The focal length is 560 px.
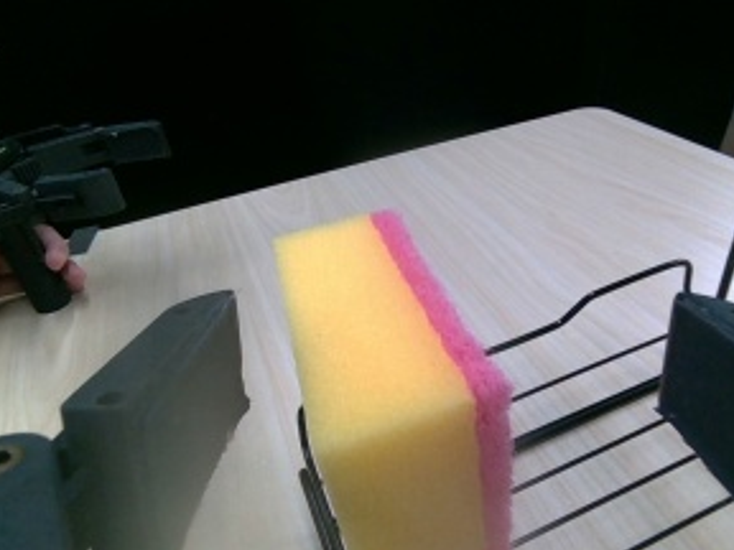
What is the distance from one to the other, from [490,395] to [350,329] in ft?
0.091

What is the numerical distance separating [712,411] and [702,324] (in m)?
0.014

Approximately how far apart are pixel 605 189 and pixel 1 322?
0.443 metres

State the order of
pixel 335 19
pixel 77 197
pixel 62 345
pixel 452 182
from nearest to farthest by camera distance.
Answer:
pixel 77 197, pixel 62 345, pixel 452 182, pixel 335 19

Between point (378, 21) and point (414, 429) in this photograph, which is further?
point (378, 21)

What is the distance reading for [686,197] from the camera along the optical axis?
1.286 ft

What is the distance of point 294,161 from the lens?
836 millimetres

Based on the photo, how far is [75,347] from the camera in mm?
350

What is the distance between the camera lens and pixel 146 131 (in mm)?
367

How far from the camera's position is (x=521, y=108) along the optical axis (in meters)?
0.924

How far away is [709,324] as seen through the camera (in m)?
0.083

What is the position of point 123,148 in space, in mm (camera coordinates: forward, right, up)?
(371, -157, 82)

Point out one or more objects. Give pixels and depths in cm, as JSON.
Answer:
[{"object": "rack", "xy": [628, 403], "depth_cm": 24.7}, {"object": "sponge", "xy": [386, 403], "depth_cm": 8.0}]

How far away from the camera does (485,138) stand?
537mm

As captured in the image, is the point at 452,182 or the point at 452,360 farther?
the point at 452,182

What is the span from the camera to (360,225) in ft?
0.425

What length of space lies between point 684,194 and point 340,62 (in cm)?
54.2

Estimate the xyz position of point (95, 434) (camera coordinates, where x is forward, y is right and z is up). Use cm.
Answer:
(6.5, -3.1, -1.8)
